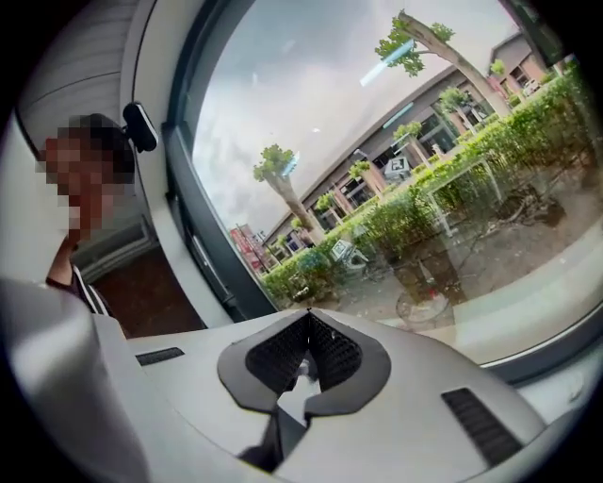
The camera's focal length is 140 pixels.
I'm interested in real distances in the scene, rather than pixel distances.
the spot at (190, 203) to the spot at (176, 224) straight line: 101.9 cm
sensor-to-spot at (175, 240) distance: 120.6 cm
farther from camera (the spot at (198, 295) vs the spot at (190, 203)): the spot at (198, 295)
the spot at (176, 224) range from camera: 126.1 cm
